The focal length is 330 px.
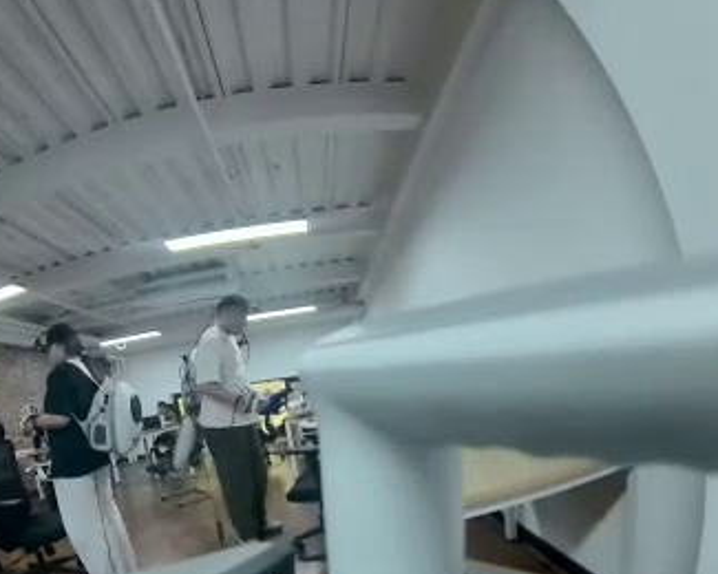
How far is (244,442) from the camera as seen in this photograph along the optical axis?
1.947 metres

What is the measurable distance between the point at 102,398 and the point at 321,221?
2.886m

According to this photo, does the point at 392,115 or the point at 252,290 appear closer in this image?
the point at 392,115

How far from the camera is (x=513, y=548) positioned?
52.59 inches

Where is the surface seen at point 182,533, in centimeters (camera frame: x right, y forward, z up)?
(-149.8, 204.3, -195.0)

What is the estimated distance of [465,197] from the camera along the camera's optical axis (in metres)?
2.015

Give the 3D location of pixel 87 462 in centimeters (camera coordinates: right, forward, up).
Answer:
(-146.8, 129.9, -84.5)

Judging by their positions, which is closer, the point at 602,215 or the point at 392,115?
the point at 602,215

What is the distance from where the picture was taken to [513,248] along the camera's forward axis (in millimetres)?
1573

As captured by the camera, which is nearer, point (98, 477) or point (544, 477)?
point (544, 477)

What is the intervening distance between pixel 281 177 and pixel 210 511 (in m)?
3.287

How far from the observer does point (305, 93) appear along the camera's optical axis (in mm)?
2171

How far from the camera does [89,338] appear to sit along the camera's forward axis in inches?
173.55

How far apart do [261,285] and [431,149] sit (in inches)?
123.70

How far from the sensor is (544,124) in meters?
1.244

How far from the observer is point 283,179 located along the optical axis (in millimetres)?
3227

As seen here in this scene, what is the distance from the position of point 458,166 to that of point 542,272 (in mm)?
971
